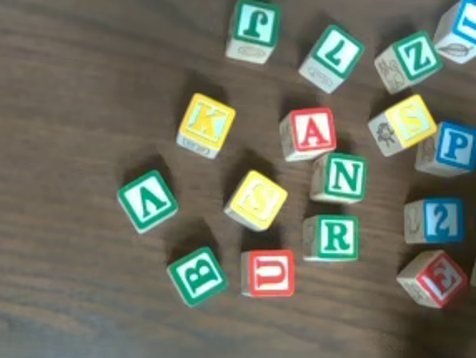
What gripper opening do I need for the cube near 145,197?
0.031m
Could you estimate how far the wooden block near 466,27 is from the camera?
0.387m
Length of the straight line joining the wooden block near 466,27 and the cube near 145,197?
0.262m
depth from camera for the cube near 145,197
0.351m
